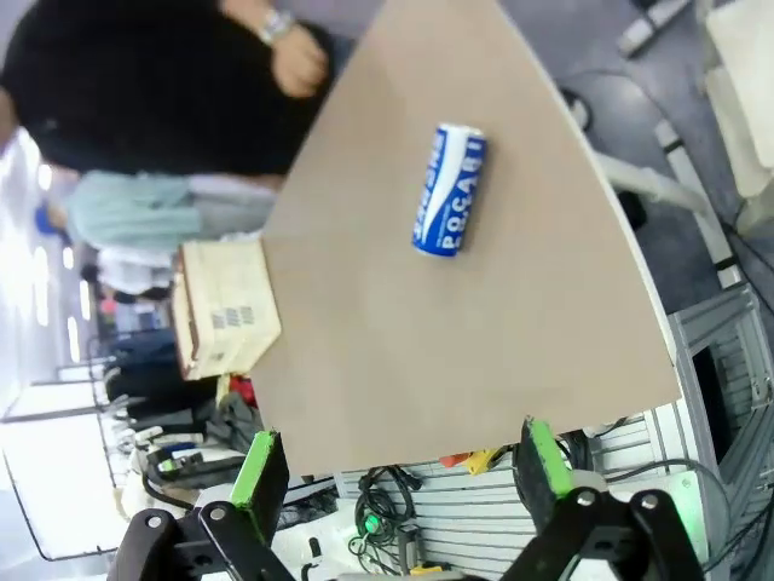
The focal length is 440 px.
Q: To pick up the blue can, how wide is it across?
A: approximately 0.053 meters
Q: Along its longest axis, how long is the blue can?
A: approximately 0.140 meters
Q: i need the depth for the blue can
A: approximately 0.436 meters
